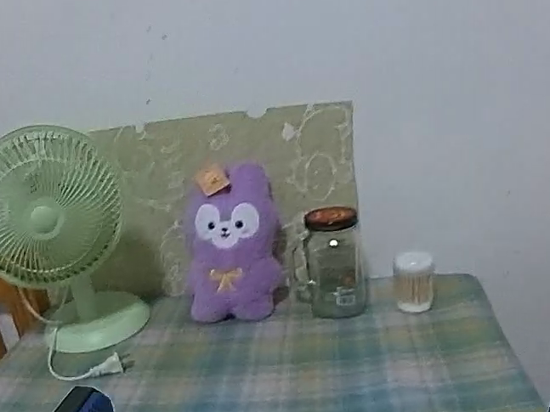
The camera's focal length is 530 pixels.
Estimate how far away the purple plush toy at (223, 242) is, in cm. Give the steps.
Real size ≈ 12.1 cm
Edge pixels: (190, 245), (275, 239)
Size in pixels = √((275 - 190)² + (245 - 239)²) = 85 px
Depth = focal length × real size / size in pixels = 530 × 12.1 / 85 = 75.4 cm
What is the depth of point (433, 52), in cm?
71.7
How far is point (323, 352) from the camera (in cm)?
64.0
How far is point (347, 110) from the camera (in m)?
0.75
